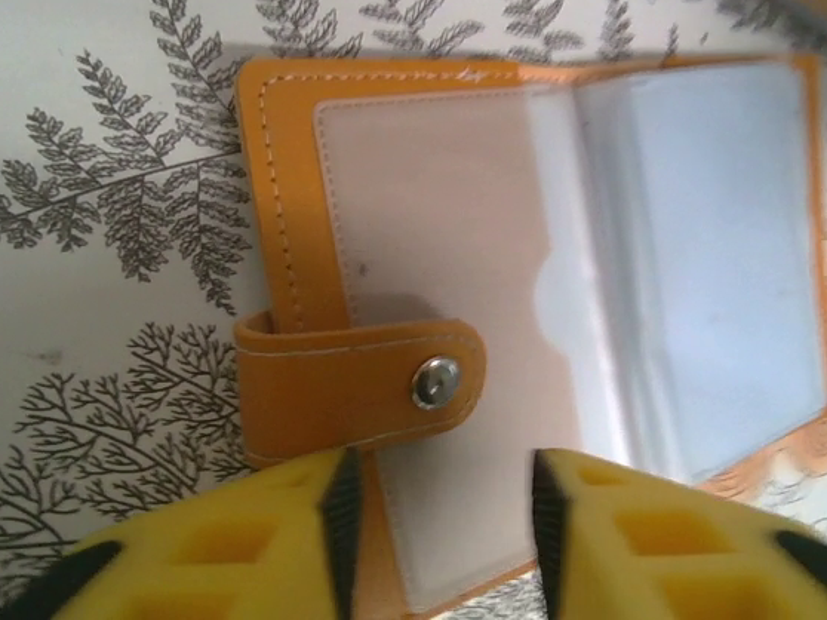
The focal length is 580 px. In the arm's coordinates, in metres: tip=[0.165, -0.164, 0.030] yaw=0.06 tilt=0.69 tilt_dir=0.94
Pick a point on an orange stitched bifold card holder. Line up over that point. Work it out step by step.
Orange stitched bifold card holder: pixel (432, 257)
Spot straight below the gripper: (413, 458)
Gap right in the image ≈ 0.004 m
Gap up in the image ≈ 0.037 m
Image right, in the arm's axes = (cos(yaw), sin(yaw)) = (cos(0.06), sin(0.06)) = (0.998, 0.060)
Image up, in the arm's axes = (-sin(yaw), cos(yaw)) = (-0.060, 0.998)
Move = gap right × image right + gap up × image up = 0.004 × (0.998, 0.060) + 0.037 × (-0.060, 0.998) = (0.002, 0.037) m
Goal = tip + move = (0.165, -0.164) + (0.002, 0.037) = (0.167, -0.127) m
Length of the move = √(0.002² + 0.037²) = 0.037 m
Already lined up (within 0.02 m)? 0.037 ≥ 0.02, so no
